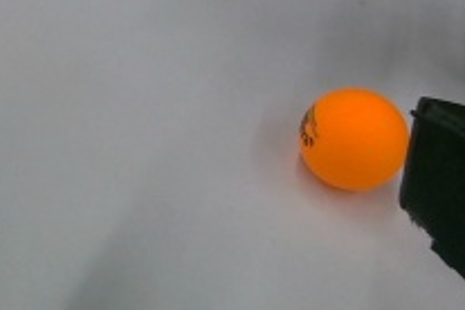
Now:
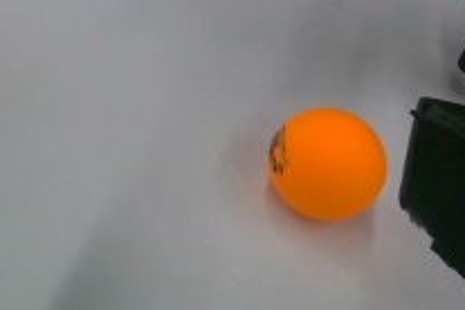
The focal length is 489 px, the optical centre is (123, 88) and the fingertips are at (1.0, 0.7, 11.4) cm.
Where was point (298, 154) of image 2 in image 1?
[328, 129]
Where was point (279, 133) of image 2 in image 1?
[310, 111]
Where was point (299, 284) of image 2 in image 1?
[327, 246]
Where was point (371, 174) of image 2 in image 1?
[395, 148]
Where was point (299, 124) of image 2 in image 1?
[329, 102]
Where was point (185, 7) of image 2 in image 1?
[217, 6]
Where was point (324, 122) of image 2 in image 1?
[352, 101]
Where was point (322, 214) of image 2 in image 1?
[348, 185]
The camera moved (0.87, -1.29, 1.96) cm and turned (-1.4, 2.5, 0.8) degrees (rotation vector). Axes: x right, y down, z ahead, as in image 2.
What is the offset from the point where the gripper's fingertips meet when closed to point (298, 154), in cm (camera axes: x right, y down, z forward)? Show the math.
Match in image 1: (328, 129)
Lens distortion: small
Corrected for the turn = (328, 129) rotated by (1.4, -2.5, -0.8) degrees = (303, 114)
Shift in y = 114 − 154 = -40 px
Pixels from centre = 114 − 88 = 26 px
Depth = (focal length × move down − pixels from centre × move ahead) ÷ shift = (489 × (-1.29) − 26 × 1.96) ÷ (-40) = (-630.81 − 50.96) ÷ (-40) = -681.77 ÷ (-40) = 17.0 cm
Right of the camera = (x − centre x) × depth ÷ focal length = (298 − 123) × 17.0 ÷ 489 = 6.1 cm
Down from the camera = (y − centre y) × depth ÷ focal length = (154 − 88) × 17.0 ÷ 489 = 2.3 cm
From the fingertips = (right, down, depth) − fingertips = (6.1, 2.3, 17.0) − (1.0, 0.7, 11.4) = (5.1, 1.6, 5.6) cm
Between the fingers? no
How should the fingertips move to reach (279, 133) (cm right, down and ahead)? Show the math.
Match in image 1: (310, 111)
Lens distortion: small
Corrected for the turn = (310, 111) rotated by (1.4, -2.5, -0.8) degrees = (286, 96)
Shift in y = 96 − 133 = -37 px
Pixels from centre = 96 − 88 = 8 px
Depth = (focal length × move down − pixels from centre × move ahead) ÷ shift = (489 × (-1.29) − 8 × 1.96) ÷ (-37) = (-630.81 − 15.68) ÷ (-37) = -646.49 ÷ (-37) = 17.5 cm
Right of the camera = (x − centre x) × depth ÷ focal length = (279 − 123) × 17.5 ÷ 489 = 5.6 cm
Down from the camera = (y − centre y) × depth ÷ focal length = (133 − 88) × 17.5 ÷ 489 = 1.6 cm
From the fingertips = (right, down, depth) − fingertips = (5.6, 1.6, 17.5) − (1.0, 0.7, 11.4) = (4.6, 0.9, 6.1) cm
Between the fingers? no
